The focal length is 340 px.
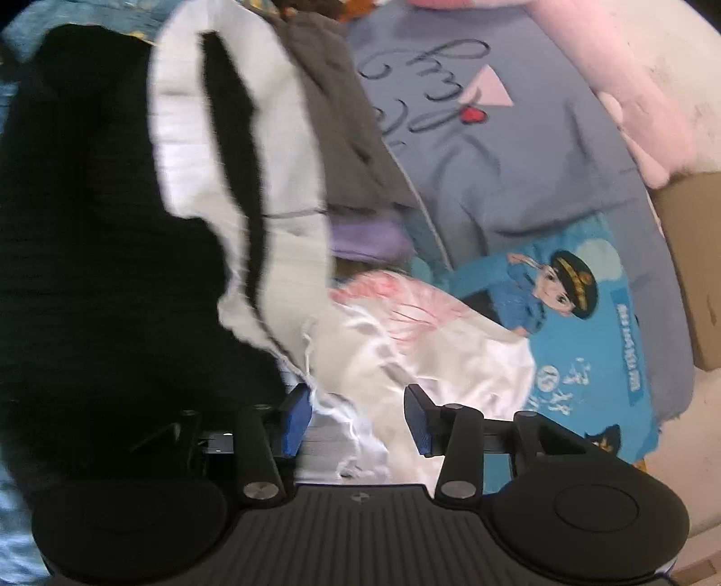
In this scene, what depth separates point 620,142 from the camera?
413 mm

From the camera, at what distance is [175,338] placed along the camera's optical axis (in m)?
0.138

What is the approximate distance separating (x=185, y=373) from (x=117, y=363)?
3.3 centimetres

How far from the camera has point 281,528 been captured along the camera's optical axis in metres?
0.046

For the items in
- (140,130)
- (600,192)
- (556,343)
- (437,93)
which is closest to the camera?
(140,130)

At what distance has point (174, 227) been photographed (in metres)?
0.155

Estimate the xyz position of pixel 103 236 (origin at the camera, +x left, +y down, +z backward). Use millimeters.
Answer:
(120, -36, -118)

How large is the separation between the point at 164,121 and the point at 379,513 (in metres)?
0.225

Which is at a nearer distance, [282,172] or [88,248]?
[88,248]

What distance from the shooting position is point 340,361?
0.234m

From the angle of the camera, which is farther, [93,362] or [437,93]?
[437,93]

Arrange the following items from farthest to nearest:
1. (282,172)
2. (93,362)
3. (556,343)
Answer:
1. (556,343)
2. (282,172)
3. (93,362)

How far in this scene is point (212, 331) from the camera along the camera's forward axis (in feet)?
0.512

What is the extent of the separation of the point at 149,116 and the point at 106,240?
0.306 ft

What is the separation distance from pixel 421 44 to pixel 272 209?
60.0 cm

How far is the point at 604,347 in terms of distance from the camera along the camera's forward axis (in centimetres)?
37.6

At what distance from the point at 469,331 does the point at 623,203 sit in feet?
1.451

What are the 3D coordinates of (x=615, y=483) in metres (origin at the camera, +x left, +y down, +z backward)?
(-0.052, 0.035, -0.047)

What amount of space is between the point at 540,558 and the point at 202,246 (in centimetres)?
19.0

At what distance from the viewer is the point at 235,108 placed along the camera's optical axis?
0.621 ft

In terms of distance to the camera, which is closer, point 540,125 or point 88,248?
point 88,248

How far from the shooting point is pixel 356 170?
23.2 cm

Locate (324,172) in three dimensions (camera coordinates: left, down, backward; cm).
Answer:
(2.5, -9.4, -20.9)
